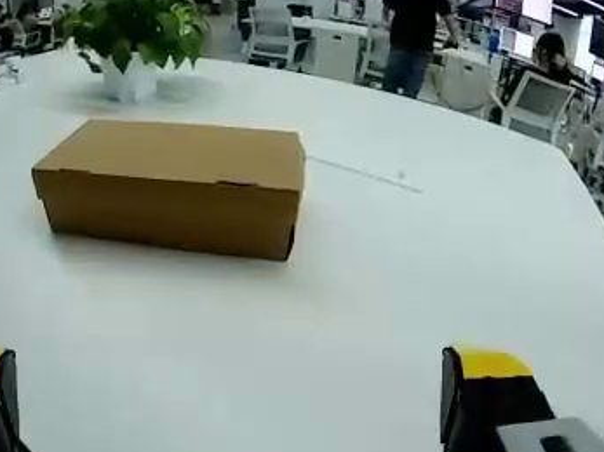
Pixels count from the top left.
1. Answer this for the image: the spot at (x=98, y=59) closer to the camera than the spot at (x=150, y=407)?
nope
2. What's the distance to the spot at (x=110, y=42) from the camera position (centimetres)?
65.1 cm
3. What is the range offset of the spot at (x=314, y=294) behind the spot at (x=131, y=444) (centimetres)?
15.8 cm
4. Checking: how far is the spot at (x=91, y=251) from my camera right now (centimetres)?
36.3 cm
5. What depth does the camera see the spot at (x=249, y=285) at (centimetres)?
36.5 cm
